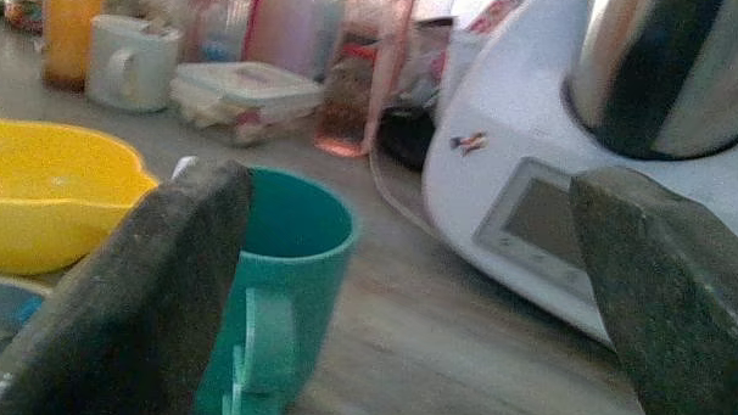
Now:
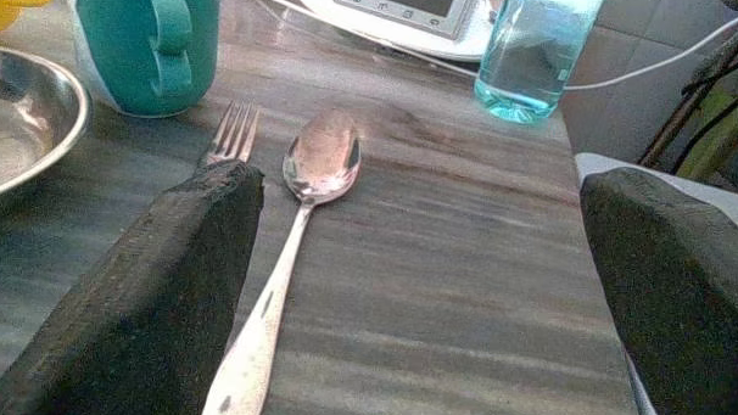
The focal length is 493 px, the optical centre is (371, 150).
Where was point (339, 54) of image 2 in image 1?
[474, 311]
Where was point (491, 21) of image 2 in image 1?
hidden
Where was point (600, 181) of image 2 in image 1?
on the gripper
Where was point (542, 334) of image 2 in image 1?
out of view
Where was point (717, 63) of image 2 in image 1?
out of view
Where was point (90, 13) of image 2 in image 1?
hidden
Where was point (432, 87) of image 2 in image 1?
[601, 393]
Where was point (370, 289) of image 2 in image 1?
out of view
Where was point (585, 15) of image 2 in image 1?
out of view
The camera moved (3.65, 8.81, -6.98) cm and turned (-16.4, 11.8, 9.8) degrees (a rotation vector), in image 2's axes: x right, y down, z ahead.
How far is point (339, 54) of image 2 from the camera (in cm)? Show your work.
In image 1: (474, 311)
Lens distortion: small
With the camera's turn undone = (474, 311) rotated by (16.4, -11.8, -9.8) degrees = (381, 153)
Disparity in y = 153 - 54 = 99 px
Pixels from centre = 153 - 150 = 3 px
Depth = (focal length * move down - pixels from centre * move ahead) / disparity = (493 * 8.81 - 3 * (-6.98)) / 99 = (4343.33 - (-20.94)) / 99 = 4364.27 / 99 = 44.1 cm
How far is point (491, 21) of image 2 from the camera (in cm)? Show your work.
In image 1: hidden, so can't triangulate
Depth ≈ 42.5 cm
